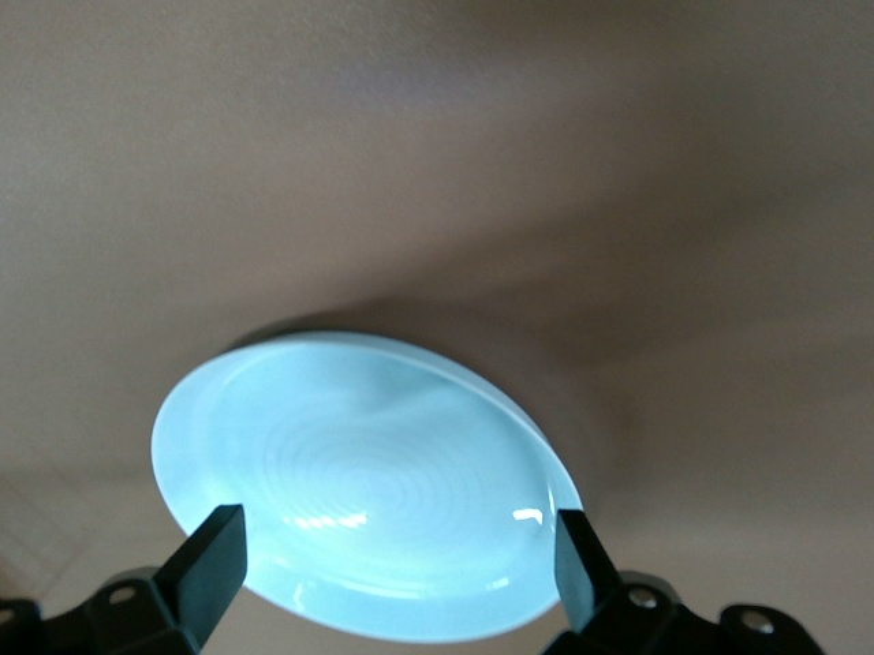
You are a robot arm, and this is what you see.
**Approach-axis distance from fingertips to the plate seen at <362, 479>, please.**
Estimated 7.1cm.

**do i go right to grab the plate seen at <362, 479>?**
No.

